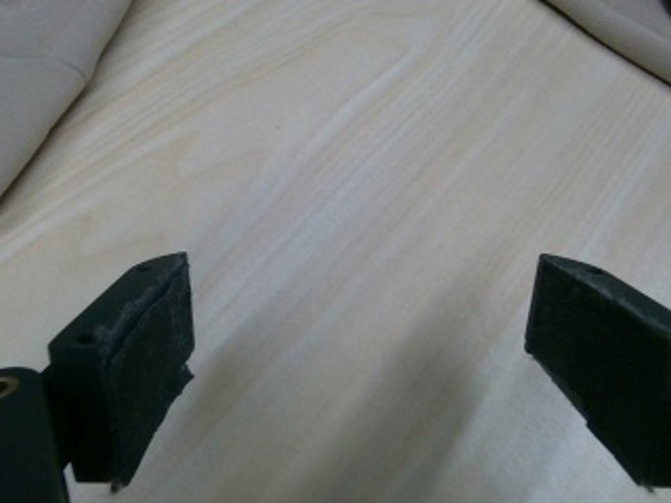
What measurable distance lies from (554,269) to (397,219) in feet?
0.191

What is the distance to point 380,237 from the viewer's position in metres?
0.137

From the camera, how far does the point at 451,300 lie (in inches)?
5.11

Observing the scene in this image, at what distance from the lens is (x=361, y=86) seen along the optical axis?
16.3cm

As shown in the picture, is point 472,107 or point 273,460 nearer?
point 273,460

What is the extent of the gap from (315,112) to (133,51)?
0.235 feet

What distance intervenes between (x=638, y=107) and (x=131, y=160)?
0.179m

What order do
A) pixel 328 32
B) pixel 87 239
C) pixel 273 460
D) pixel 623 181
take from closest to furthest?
pixel 273 460, pixel 87 239, pixel 623 181, pixel 328 32

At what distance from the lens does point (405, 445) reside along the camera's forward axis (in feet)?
0.368

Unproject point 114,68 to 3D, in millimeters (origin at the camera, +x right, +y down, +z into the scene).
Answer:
(-79, -65, 158)

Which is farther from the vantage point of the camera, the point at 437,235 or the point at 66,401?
the point at 437,235

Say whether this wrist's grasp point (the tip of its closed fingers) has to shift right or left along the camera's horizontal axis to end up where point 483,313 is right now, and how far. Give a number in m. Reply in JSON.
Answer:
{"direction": "right", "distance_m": 0.035}

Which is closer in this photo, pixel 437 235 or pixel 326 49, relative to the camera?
pixel 437 235

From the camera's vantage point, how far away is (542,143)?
158 millimetres

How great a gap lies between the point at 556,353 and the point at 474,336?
0.038 meters

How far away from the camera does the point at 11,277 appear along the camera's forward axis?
12.2 centimetres

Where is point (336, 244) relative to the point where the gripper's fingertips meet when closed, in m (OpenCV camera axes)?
(-0.006, -0.010, 0.021)

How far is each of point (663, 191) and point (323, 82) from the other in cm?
12.0

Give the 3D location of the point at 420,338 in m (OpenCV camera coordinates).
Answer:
(0.023, 0.024, 0.124)

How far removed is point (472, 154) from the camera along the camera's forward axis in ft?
0.504

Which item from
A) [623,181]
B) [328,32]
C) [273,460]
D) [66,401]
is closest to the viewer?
[66,401]

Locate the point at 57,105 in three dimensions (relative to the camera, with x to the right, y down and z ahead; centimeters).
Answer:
(-8.8, -4.6, 14.0)

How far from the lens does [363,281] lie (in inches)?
5.12

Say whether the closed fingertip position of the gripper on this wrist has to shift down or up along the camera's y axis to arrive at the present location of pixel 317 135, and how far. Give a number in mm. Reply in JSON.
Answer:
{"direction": "up", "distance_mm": 46}

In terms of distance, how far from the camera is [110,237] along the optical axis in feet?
0.425

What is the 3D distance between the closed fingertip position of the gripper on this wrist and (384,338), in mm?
20

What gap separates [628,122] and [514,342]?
0.322 ft
